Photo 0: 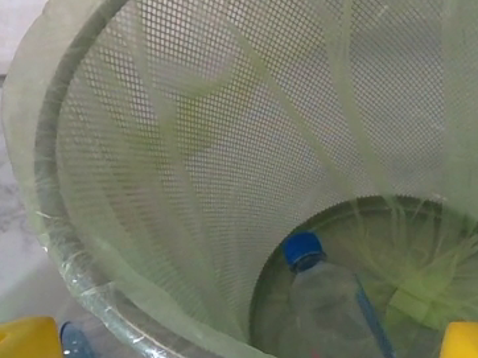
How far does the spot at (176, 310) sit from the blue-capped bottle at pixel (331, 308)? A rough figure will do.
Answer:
roughly 28 cm
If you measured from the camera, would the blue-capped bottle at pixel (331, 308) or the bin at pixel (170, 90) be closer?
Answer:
the bin
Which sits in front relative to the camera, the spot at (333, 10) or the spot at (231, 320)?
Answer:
the spot at (333, 10)
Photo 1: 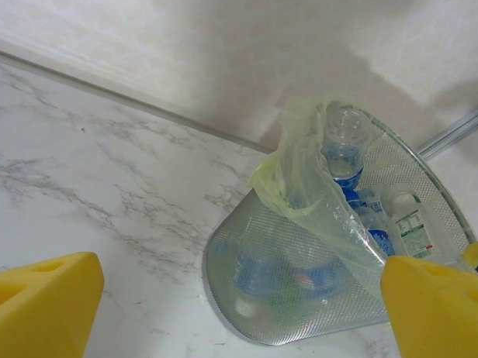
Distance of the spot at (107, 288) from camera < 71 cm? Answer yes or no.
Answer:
yes
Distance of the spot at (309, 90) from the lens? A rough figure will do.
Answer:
roughly 63 cm
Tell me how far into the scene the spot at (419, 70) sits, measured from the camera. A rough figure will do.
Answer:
roughly 62 cm
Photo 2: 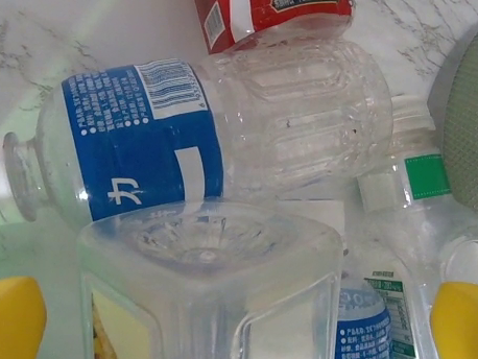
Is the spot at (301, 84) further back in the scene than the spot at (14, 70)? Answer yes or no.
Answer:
no
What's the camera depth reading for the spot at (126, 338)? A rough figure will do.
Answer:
roughly 9 cm
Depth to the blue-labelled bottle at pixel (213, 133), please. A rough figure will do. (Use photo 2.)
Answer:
roughly 14 cm
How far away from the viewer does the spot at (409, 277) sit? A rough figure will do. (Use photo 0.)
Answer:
roughly 42 cm
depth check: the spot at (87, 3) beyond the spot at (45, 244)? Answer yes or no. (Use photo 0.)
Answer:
yes
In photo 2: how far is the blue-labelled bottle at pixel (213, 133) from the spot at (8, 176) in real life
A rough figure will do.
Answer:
roughly 7 cm
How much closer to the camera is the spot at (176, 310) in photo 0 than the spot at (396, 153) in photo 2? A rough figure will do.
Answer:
4 cm
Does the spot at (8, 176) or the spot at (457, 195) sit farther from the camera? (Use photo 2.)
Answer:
the spot at (457, 195)
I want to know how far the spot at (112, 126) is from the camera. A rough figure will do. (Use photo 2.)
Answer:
roughly 13 cm
